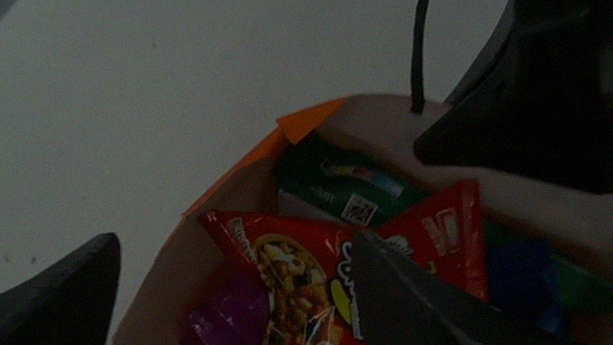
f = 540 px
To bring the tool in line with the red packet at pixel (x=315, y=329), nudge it right.
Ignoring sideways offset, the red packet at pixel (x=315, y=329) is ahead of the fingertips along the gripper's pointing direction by 0.021 m.
